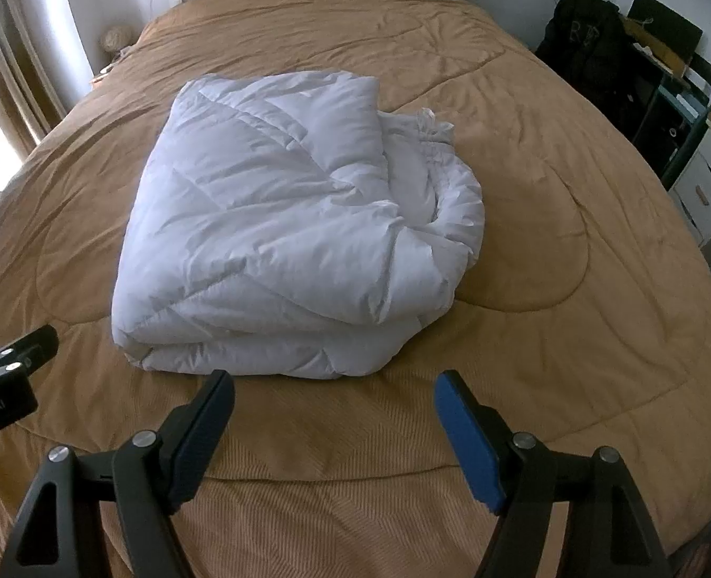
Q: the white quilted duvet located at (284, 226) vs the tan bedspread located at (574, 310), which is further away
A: the tan bedspread
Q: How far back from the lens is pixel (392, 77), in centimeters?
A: 50.4 centimeters
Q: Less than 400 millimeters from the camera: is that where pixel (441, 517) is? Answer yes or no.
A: yes
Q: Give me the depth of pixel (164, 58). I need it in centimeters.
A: 64.5 centimeters
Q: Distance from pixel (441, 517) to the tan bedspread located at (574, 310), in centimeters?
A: 22.8 centimeters
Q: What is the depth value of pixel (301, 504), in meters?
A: 0.185 meters
